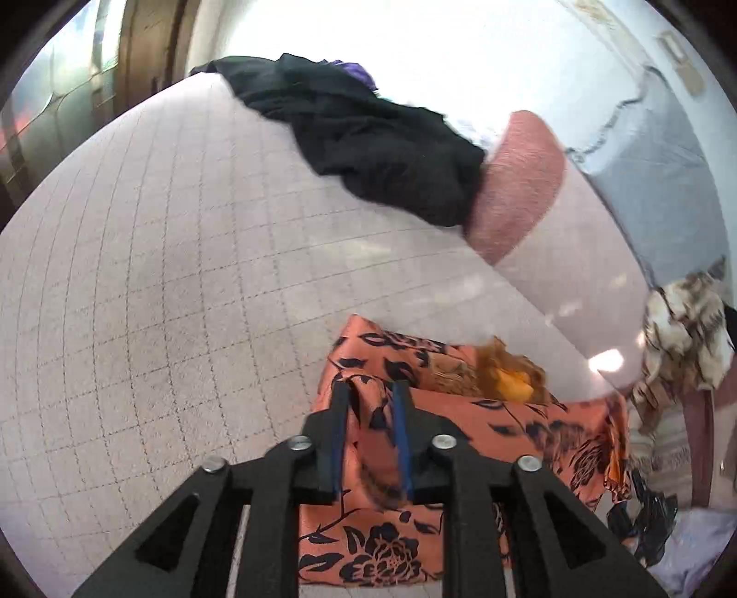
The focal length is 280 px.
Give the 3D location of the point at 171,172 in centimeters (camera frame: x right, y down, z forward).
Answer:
(-21.2, -15.6, 22.5)

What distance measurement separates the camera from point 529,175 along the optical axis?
35.0cm

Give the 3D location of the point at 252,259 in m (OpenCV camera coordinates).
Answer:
(-0.104, -0.052, 0.241)

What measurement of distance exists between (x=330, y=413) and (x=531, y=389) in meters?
0.334

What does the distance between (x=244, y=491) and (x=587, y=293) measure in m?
0.578

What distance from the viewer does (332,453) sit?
0.253 feet

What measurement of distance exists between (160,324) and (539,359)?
0.494 m

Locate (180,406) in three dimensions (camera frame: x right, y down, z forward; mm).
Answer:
(-138, 67, 171)

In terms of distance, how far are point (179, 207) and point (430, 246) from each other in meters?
0.302

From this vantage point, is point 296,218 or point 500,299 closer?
point 296,218

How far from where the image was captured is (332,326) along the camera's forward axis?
9.97 inches

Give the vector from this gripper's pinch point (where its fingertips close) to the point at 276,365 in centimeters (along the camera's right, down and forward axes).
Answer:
(-7.2, 0.5, 8.8)

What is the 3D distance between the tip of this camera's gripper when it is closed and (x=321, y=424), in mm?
43

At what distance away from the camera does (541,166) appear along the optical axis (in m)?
0.343

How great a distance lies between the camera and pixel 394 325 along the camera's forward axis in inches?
11.20

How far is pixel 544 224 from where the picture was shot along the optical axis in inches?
14.56

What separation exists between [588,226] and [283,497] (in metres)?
0.543

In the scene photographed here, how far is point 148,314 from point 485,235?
462 millimetres

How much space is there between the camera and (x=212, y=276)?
219 mm

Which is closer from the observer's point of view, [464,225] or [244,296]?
[244,296]

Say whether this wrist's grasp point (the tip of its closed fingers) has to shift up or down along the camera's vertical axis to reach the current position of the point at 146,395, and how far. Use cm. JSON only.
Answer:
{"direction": "down", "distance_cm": 2.5}

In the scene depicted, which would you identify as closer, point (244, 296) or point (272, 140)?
point (244, 296)

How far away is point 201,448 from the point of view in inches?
6.55

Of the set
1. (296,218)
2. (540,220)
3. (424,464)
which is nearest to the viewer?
(424,464)

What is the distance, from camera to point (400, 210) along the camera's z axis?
1.148 feet

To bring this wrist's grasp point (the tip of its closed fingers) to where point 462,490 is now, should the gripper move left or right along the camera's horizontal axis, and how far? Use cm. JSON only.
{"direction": "right", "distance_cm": 2.4}

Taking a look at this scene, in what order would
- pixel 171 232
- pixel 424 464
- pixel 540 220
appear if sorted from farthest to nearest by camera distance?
1. pixel 540 220
2. pixel 171 232
3. pixel 424 464
